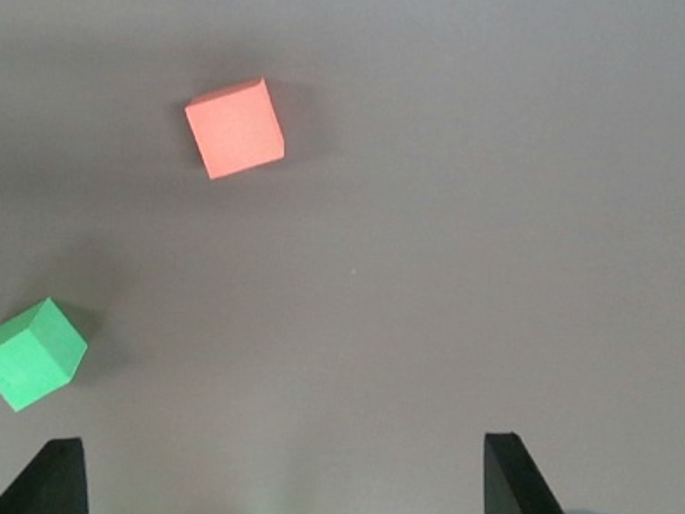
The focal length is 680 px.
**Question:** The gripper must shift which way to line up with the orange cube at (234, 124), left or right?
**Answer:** Looks like left.

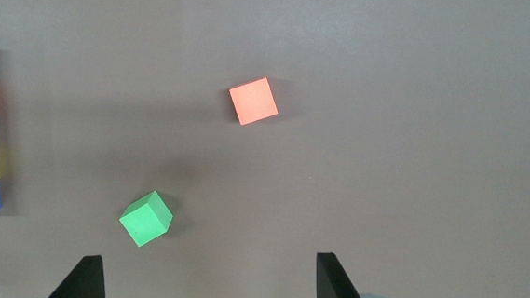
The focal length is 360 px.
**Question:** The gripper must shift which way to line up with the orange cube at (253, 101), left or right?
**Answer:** Looks like right.

